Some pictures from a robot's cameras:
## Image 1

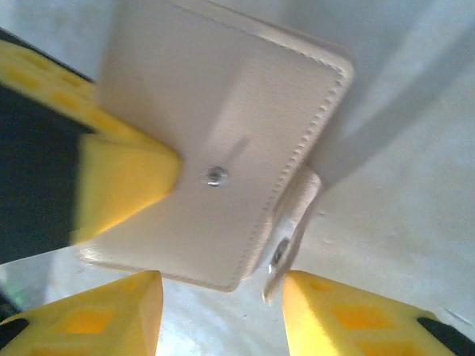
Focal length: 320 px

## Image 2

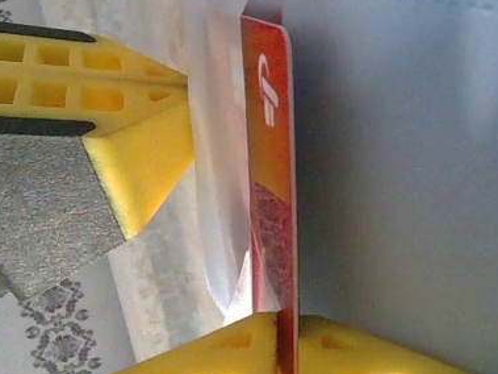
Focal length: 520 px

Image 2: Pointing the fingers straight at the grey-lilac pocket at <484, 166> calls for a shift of 1.0 inches to the right and 1.6 inches up.
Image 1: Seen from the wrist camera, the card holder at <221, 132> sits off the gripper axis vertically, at 1.5 inches up.
